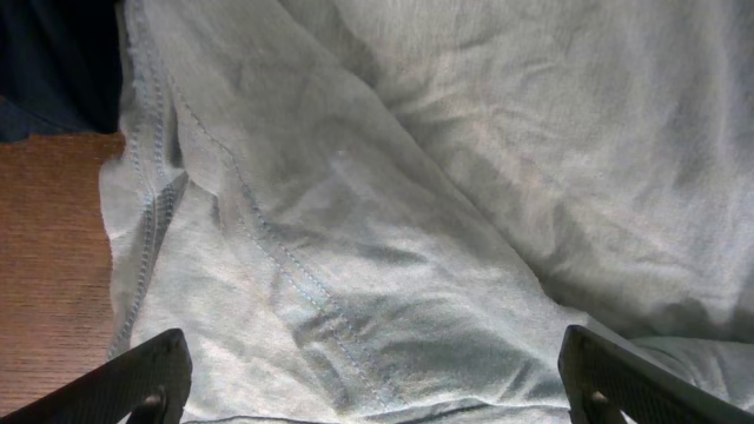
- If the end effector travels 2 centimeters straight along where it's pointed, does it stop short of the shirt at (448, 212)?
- yes
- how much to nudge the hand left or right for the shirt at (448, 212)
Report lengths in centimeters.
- right: 2.4 centimeters
